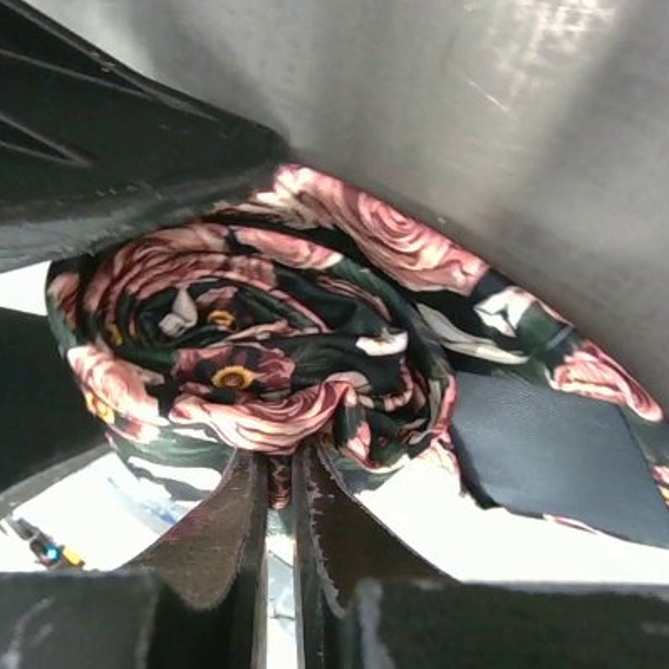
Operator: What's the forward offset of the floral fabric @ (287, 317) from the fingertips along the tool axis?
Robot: 0.9 cm.
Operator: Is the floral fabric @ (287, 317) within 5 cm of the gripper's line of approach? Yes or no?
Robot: Yes.
